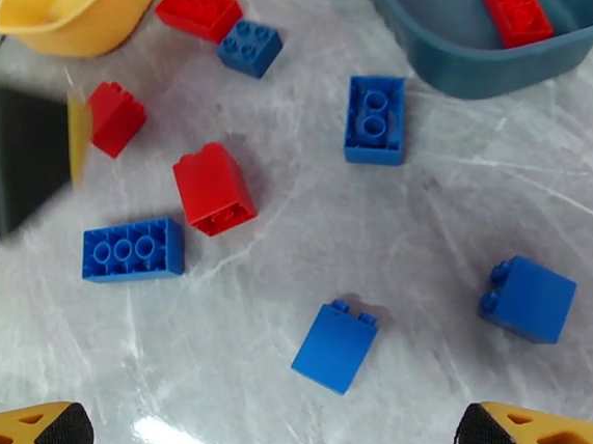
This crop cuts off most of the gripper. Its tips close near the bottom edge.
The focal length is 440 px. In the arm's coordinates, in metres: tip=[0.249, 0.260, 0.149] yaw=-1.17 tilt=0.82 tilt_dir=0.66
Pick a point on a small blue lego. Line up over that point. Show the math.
Small blue lego: pixel (334, 348)
Where the gripper would land: (343, 388)
Offset right in the image ≈ -0.004 m
Offset up in the image ≈ 0.021 m
Image right, in the arm's axes = (cos(yaw), sin(yaw)) = (cos(-1.17), sin(-1.17)) = (0.390, -0.921)
Image up, in the arm's axes = (-sin(yaw), cos(yaw)) = (0.921, 0.390)
Move = offset right × image right + offset up × image up = -0.004 × (0.390, -0.921) + 0.021 × (0.921, 0.390) = (0.018, 0.012) m
Goal = tip + move = (0.249, 0.260) + (0.018, 0.012) = (0.267, 0.272) m
Length of the move = √(0.018² + 0.012²) = 0.022 m
Lined up to begin with (within 0.02 m)? 0.022 ≥ 0.02, so no
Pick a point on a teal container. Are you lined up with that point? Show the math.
Teal container: pixel (467, 55)
Where the gripper would land: (343, 388)
Offset right in the image ≈ 0.075 m
Offset up in the image ≈ 0.148 m
Image right, in the arm's axes = (cos(yaw), sin(yaw)) = (cos(-1.17), sin(-1.17)) = (0.390, -0.921)
Image up, in the arm's axes = (-sin(yaw), cos(yaw)) = (0.921, 0.390)
Move = offset right × image right + offset up × image up = 0.075 × (0.390, -0.921) + 0.148 × (0.921, 0.390) = (0.166, -0.011) m
Goal = tip + move = (0.249, 0.260) + (0.166, -0.011) = (0.415, 0.249) m
Length of the move = √(0.166² + (-0.011)²) = 0.166 m
Lined up (within 0.02 m)? 0.166 ≥ 0.02, so no
